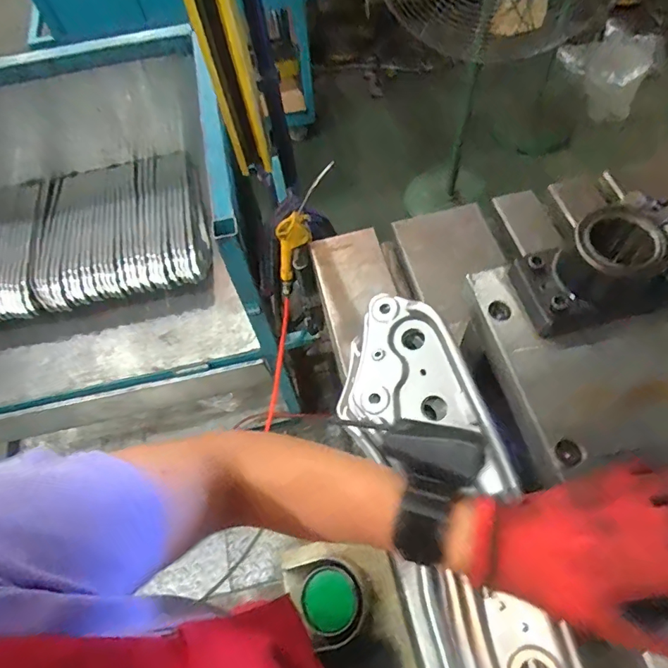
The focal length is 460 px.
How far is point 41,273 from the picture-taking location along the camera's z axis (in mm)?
1078

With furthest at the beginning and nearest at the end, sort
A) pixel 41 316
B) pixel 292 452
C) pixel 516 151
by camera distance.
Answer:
1. pixel 516 151
2. pixel 41 316
3. pixel 292 452

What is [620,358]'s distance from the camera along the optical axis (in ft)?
1.27

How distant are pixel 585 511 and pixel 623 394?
0.472ft

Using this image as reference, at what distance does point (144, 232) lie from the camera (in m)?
1.03

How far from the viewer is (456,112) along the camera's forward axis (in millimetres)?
1913

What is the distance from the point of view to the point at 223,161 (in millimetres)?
884

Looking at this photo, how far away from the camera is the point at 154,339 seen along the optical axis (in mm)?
1082

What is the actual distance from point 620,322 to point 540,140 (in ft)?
6.45

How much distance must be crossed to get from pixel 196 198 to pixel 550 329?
836 mm

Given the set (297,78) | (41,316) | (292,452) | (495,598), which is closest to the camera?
(292,452)

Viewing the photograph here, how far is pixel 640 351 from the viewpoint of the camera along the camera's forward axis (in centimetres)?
39.1

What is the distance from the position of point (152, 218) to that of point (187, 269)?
0.15 metres

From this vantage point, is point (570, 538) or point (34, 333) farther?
point (34, 333)

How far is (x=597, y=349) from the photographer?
15.49 inches

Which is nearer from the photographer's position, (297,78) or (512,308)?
(512,308)

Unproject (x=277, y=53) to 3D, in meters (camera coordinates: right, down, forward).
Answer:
(-0.187, -0.923, 1.515)

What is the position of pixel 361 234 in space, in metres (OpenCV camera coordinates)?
(0.042, -0.155, 0.720)

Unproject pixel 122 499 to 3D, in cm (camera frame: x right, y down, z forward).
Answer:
(-11.7, 9.2, 25.6)

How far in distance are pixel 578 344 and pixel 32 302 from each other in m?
1.05

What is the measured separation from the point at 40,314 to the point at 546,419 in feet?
3.45

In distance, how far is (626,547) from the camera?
0.837ft

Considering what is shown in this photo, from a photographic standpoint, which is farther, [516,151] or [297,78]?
[516,151]
